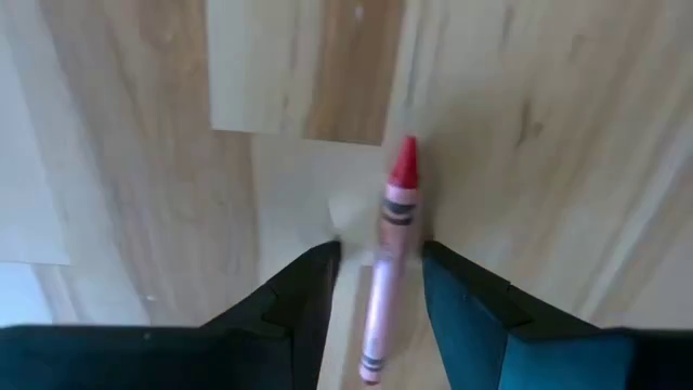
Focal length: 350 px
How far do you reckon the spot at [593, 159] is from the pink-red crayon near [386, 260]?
about 0.063 meters
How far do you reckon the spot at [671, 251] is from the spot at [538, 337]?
about 0.093 meters
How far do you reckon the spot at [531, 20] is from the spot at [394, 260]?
about 0.068 meters
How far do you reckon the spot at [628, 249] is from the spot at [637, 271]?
about 0.011 meters
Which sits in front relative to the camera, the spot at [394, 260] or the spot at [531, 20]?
the spot at [531, 20]
